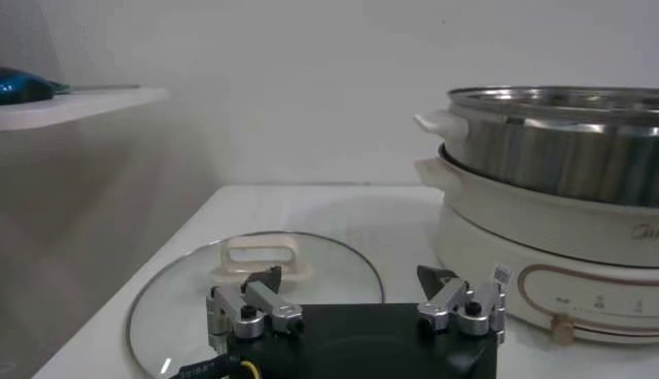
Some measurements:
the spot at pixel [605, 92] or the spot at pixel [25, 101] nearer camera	spot at pixel [25, 101]
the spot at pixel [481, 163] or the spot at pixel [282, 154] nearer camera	spot at pixel [481, 163]
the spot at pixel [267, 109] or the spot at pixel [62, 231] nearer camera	spot at pixel [267, 109]
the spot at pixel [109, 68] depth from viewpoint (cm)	71.1
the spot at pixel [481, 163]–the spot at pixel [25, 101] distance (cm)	50.8
